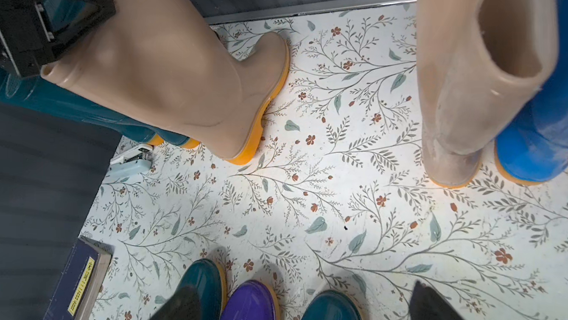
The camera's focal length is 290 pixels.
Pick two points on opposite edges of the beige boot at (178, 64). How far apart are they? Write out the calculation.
Physical size: about 23.6 cm
Edges: (109, 19), (262, 120)
Size in the image = sqrt((262 - 109)^2 + (120 - 19)^2) = 183 px
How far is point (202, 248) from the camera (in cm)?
47.3
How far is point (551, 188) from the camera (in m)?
0.309
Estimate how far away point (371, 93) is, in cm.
44.0
